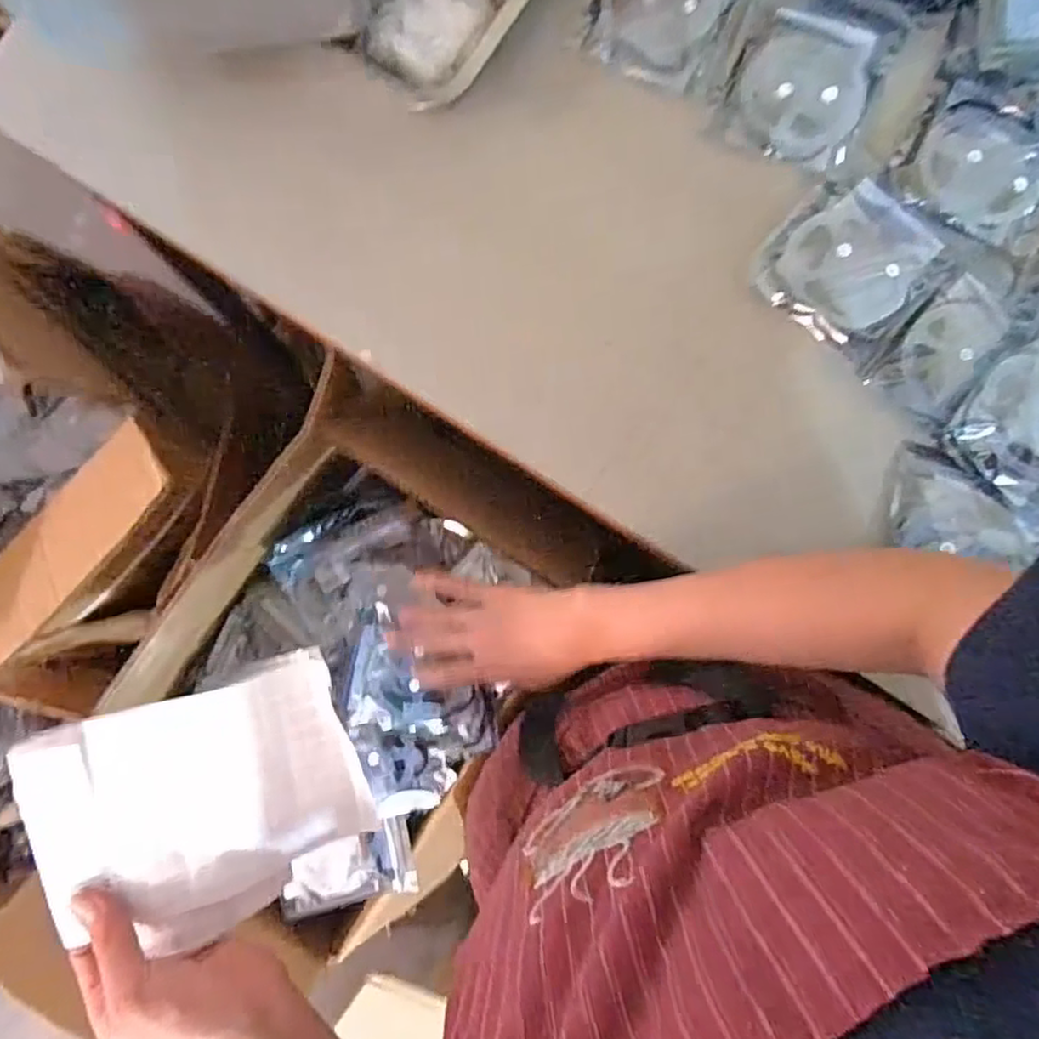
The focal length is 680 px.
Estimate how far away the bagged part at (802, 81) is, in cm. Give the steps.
Endpoints: (824, 13), (776, 161)
Physical size: about 12.9 cm
Apparent size = sqrt((824 - 776)^2 + (161 - 13)^2) = 156 px
Distance = focal length * physical size / apparent size = 680 * 12.9 / 156 = 56.2 cm
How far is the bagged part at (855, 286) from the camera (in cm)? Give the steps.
Endpoints: (789, 217), (916, 314)
Physical size: about 12.7 cm
Apparent size = sqrt((916 - 789)^2 + (314 - 217)^2) = 160 px
Distance = focal length * physical size / apparent size = 680 * 12.7 / 160 = 54.0 cm
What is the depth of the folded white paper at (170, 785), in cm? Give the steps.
Endpoints: (36, 869), (362, 766)
Physical size: about 20.5 cm
Apparent size = sqrt((362 - 36)^2 + (869 - 766)^2) = 342 px
Distance = focal length * physical size / apparent size = 680 * 20.5 / 342 = 40.8 cm
